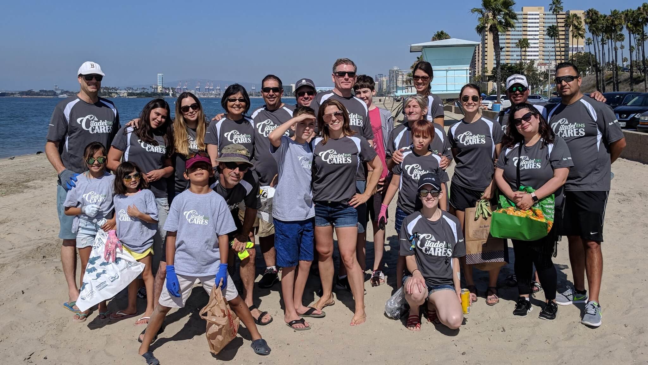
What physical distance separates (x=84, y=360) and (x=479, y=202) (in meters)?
3.98

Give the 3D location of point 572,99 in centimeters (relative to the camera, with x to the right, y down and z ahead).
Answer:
(247, -82, 456)

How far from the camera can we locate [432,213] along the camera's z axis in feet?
14.5

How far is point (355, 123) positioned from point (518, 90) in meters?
1.74

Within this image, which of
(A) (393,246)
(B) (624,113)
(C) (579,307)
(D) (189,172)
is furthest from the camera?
(B) (624,113)

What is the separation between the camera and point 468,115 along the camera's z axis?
4836 millimetres

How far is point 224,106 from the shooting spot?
5090 millimetres

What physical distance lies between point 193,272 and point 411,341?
206 centimetres

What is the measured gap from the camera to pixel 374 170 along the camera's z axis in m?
4.66

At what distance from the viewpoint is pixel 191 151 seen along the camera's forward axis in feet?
16.1

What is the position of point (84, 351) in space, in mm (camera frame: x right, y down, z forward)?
(-2154, 1514, 4129)

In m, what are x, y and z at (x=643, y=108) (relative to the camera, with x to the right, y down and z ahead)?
(12.05, -2.80, 17.33)

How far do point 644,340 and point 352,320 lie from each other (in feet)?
8.52

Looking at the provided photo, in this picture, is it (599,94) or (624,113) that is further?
(624,113)

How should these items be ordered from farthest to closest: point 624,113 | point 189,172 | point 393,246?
1. point 624,113
2. point 393,246
3. point 189,172

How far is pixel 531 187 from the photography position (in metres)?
4.36

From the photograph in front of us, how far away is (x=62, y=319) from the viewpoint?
4.71 metres

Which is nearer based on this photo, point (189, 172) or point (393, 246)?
point (189, 172)

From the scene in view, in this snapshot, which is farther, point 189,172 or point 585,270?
point 585,270

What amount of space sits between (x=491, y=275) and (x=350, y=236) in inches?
67.3

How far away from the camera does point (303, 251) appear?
179 inches

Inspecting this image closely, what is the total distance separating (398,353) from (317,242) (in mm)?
1270

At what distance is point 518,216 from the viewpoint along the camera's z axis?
4.31 meters
